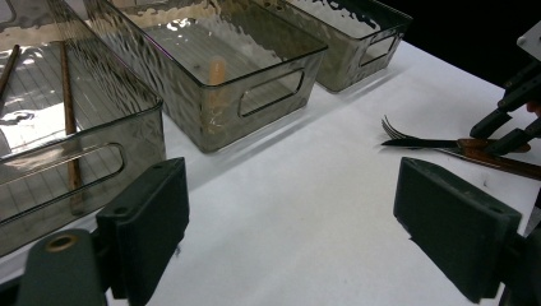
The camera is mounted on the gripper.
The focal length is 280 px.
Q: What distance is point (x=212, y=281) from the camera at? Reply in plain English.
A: Its depth is about 7.3 in.
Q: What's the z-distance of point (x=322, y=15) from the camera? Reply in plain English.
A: Roughly 19.2 in.
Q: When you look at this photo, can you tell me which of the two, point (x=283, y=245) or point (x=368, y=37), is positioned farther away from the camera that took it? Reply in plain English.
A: I'd go with point (x=368, y=37).
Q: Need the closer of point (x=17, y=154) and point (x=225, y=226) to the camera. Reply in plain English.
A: Point (x=17, y=154), it seems.
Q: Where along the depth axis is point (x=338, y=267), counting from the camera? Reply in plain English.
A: Maybe 8.1 in.
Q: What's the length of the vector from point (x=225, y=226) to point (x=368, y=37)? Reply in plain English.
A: It comes to 10.5 in.
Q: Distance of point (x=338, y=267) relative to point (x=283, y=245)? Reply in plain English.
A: 1.7 in
